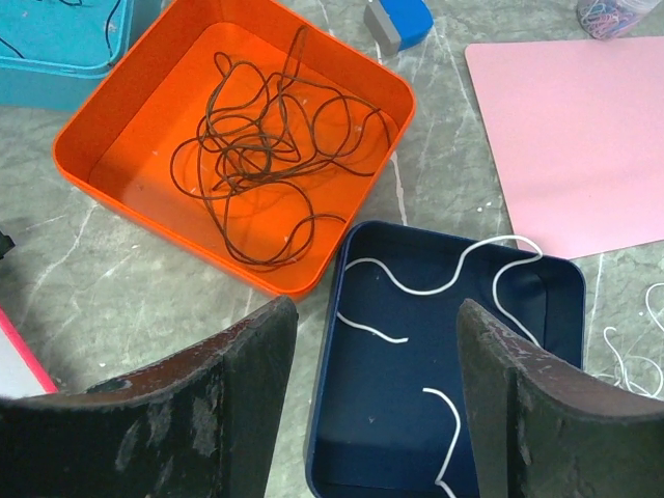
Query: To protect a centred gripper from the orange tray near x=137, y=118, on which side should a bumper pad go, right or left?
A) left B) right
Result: A) left
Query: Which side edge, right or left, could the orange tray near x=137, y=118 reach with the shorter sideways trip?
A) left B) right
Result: A) left
